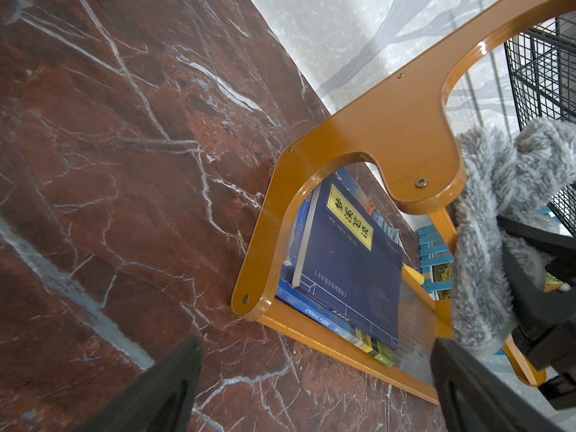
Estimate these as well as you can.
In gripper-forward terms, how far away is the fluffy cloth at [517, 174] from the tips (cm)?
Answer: about 9.2cm
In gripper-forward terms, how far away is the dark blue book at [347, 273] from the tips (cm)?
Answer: about 13.4cm
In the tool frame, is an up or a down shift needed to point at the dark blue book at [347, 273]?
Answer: down
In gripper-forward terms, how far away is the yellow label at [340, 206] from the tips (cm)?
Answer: about 18.3cm
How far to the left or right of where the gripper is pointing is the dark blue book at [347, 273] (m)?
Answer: right by 0.032m
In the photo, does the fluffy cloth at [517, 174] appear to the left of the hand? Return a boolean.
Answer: false
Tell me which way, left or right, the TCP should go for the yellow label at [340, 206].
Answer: right
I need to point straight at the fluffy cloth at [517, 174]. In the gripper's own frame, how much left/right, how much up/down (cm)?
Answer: right by 13.4cm, up by 3.8cm
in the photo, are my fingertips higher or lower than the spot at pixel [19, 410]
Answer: higher
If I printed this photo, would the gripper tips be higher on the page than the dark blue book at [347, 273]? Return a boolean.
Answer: false
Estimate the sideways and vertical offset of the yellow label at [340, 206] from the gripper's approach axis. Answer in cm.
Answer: right by 2.7cm, down by 2.6cm
